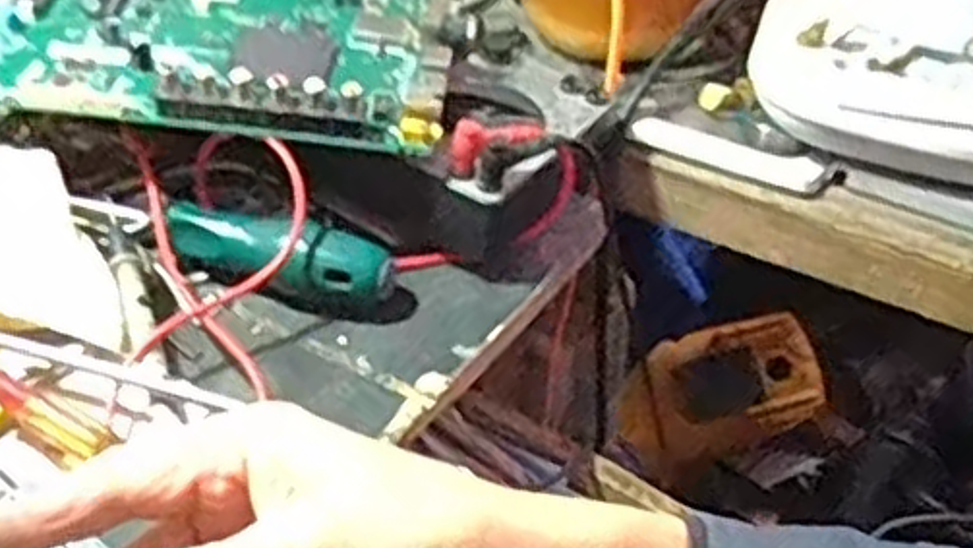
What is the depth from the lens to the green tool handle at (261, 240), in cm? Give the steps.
Edge pixels: (171, 237), (394, 272)
Real span across the view ≈ 9.1 cm
Span in pixels = sqrt((394 - 171)^2 + (272 - 237)^2) = 226 px
Focal length ≈ 1190 px
Depth = focal length * real span / span in pixels = 1190 * 9.1 / 226 = 47.9 cm
